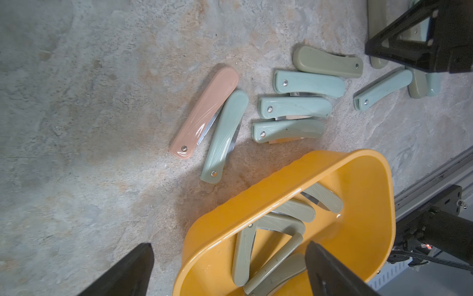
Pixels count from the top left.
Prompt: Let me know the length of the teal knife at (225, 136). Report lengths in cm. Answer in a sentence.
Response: Measured along its longest side, the teal knife at (225, 136) is about 9 cm.

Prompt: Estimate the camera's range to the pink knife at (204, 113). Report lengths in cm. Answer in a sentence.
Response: The distance from the camera to the pink knife at (204, 113) comes out to 16 cm.

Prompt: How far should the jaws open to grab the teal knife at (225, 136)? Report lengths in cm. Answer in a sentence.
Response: Edge to edge, the teal knife at (225, 136) spans 2 cm.

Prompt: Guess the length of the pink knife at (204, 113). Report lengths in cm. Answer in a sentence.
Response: The object referred to as the pink knife at (204, 113) is roughly 10 cm long.

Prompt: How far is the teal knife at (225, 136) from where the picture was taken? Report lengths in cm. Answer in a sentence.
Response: The estimated depth of the teal knife at (225, 136) from the camera is 17 cm.

